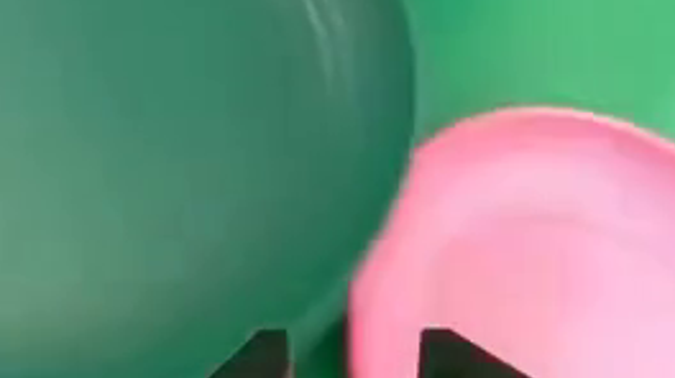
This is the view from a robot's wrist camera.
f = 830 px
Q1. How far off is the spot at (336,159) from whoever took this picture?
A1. approx. 24.2 cm

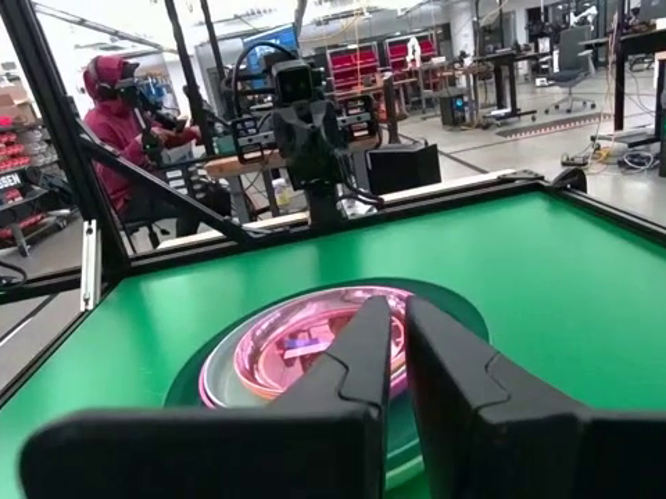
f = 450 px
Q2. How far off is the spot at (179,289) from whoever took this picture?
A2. approx. 66.7 cm

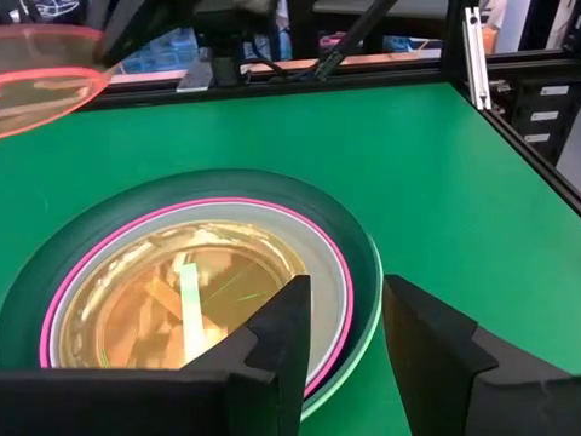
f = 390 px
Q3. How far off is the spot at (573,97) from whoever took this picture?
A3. approx. 60.9 cm

